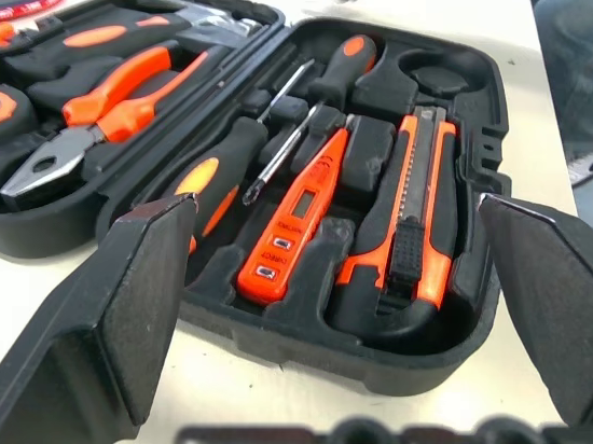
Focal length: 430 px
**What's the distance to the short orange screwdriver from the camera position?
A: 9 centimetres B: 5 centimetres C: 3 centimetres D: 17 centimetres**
D

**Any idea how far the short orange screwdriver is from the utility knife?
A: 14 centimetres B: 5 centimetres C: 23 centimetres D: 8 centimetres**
B

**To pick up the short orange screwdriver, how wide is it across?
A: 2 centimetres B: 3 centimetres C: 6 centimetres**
A

